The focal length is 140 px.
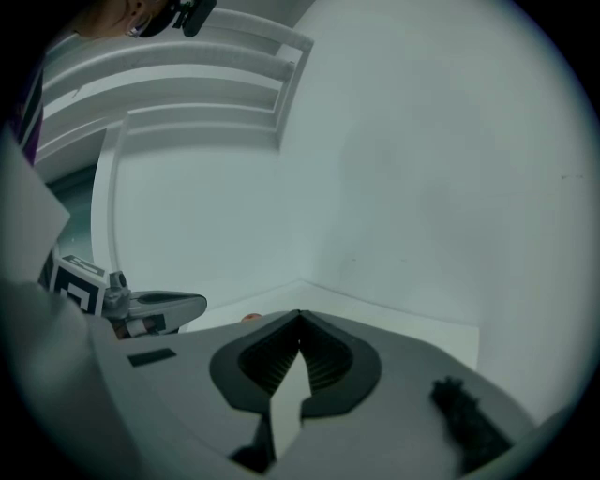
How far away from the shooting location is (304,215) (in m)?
0.664

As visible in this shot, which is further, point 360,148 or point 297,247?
point 297,247

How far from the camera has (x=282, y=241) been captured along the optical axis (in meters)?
0.778

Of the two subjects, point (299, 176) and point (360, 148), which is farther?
point (299, 176)

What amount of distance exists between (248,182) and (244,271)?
442 mm

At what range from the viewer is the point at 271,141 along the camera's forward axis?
0.710 meters

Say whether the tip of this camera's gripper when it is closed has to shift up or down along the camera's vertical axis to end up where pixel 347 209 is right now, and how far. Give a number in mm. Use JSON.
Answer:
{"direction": "up", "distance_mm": 153}

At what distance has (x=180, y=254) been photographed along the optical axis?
492mm

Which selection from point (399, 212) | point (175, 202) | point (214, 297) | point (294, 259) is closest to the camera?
point (399, 212)

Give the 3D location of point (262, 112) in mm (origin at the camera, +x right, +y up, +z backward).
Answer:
(-232, 746, -659)

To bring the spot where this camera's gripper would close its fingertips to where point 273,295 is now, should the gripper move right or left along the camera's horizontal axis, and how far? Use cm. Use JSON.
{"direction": "left", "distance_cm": 13.0}

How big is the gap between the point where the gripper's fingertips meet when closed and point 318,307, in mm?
450

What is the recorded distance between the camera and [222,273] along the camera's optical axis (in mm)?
596

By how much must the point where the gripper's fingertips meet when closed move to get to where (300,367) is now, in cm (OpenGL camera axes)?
(0.5, -24.0, -14.9)

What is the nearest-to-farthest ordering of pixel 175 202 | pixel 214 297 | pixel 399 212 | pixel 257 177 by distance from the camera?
pixel 399 212
pixel 175 202
pixel 214 297
pixel 257 177

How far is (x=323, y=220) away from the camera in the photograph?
0.568 meters

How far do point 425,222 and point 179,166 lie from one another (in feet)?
2.956

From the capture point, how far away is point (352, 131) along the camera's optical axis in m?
0.364

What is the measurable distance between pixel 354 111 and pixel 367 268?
1.660 feet

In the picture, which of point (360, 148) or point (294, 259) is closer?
point (360, 148)

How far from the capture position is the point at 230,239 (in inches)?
24.23

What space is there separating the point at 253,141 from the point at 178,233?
0.590 meters

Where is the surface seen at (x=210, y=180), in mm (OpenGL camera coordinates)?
(-409, 264, -548)

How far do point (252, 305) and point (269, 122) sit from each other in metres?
0.995

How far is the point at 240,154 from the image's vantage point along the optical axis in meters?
0.617

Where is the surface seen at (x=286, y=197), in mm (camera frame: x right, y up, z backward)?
(-81, 228, -753)

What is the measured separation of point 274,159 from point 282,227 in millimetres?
386
